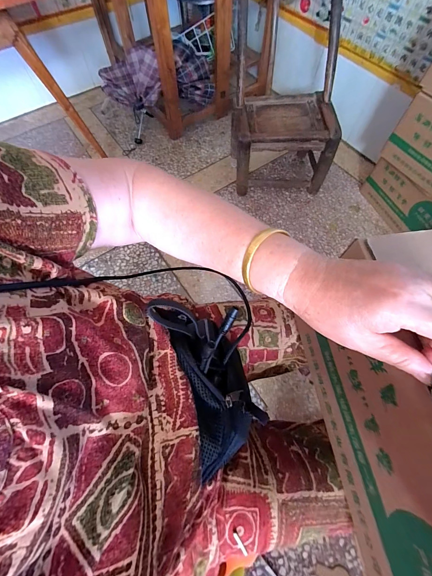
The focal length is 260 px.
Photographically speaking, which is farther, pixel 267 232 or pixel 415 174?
pixel 415 174

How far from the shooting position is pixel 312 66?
1239mm

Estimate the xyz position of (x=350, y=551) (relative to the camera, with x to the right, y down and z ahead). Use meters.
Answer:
(0.340, 0.657, 0.751)

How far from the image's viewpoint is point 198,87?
42.30 inches

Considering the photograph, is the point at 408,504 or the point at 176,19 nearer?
the point at 408,504

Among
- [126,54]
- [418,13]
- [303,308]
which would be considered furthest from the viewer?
[126,54]

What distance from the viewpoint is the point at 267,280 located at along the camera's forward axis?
8.78 inches

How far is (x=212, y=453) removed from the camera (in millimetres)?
316

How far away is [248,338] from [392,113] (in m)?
1.235

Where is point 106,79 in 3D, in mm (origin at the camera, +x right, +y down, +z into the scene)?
(-507, -970, 1113)

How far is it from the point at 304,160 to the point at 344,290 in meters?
1.308

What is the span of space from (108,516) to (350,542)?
2.731ft

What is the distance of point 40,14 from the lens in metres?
1.140

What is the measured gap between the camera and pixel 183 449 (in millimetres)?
296

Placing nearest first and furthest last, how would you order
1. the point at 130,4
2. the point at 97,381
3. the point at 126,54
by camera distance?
the point at 97,381 < the point at 126,54 < the point at 130,4

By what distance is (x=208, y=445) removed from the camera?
0.314 meters

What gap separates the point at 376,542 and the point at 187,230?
0.387 meters

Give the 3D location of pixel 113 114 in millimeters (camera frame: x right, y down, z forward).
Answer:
(-598, -1021, 1426)

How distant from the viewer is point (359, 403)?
295 millimetres

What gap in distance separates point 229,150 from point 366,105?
641 mm

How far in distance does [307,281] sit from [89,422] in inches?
8.02

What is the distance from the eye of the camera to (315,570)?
0.741 metres
